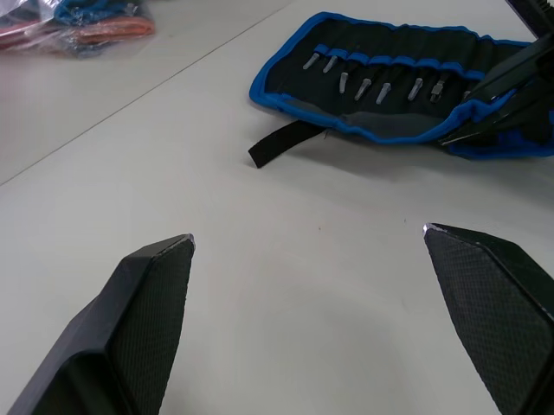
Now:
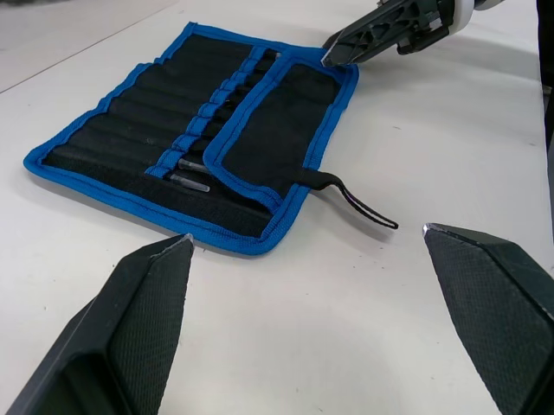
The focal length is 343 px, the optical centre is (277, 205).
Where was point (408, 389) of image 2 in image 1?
out of view
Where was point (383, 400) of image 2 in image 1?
out of view
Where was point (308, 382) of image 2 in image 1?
out of view
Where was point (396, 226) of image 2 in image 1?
out of view
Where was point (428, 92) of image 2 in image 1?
out of view
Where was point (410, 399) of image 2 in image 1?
out of view
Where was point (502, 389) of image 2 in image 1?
on the gripper
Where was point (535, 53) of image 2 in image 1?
out of view
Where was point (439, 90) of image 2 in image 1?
out of view
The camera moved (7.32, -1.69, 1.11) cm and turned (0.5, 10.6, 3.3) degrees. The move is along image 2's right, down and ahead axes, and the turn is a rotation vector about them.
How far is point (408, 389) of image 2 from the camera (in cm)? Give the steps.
Same point in image 1: out of view, so can't triangulate
Depth ≈ 13.4 cm
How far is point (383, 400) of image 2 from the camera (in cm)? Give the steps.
Same point in image 1: out of view, so can't triangulate
Depth ≈ 13.3 cm
